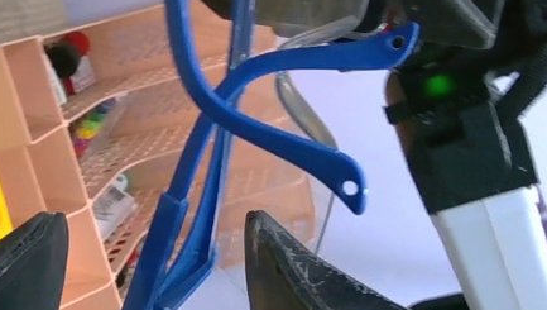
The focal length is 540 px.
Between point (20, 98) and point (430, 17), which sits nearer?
point (430, 17)

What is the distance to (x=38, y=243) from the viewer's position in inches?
4.39

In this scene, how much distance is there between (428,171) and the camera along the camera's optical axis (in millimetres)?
295

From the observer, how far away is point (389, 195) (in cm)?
75.8

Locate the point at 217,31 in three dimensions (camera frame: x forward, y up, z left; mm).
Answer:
(658, 152, 70)

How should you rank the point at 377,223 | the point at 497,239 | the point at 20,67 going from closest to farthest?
the point at 497,239
the point at 20,67
the point at 377,223

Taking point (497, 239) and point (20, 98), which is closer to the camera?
point (497, 239)

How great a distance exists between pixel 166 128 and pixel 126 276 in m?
0.195

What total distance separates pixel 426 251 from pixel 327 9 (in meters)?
0.661

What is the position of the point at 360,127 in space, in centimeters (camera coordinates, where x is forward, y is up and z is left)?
(73.3, 3.7, -10.9)

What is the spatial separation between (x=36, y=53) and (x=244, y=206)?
1.217 feet

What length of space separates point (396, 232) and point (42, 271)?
0.696 meters

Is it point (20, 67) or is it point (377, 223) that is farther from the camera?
point (377, 223)

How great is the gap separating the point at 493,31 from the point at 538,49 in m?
0.127

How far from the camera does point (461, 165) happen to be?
290mm

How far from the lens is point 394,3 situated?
0.136 m

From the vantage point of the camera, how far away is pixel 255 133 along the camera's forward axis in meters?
0.120

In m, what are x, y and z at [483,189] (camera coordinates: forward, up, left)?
(0.298, -0.017, -0.105)

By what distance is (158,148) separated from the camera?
0.644m

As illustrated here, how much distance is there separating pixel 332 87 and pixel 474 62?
17.53 inches

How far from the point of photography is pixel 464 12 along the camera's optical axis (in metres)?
0.138

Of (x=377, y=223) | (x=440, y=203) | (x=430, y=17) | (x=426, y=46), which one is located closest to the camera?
(x=430, y=17)

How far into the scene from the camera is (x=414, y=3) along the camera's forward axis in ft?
0.436
